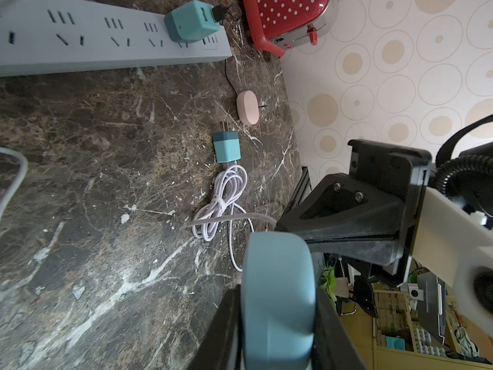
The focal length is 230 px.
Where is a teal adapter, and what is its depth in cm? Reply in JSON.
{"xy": [226, 139], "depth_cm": 35.1}
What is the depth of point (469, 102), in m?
0.643
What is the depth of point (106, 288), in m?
0.202
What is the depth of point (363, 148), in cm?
18.2
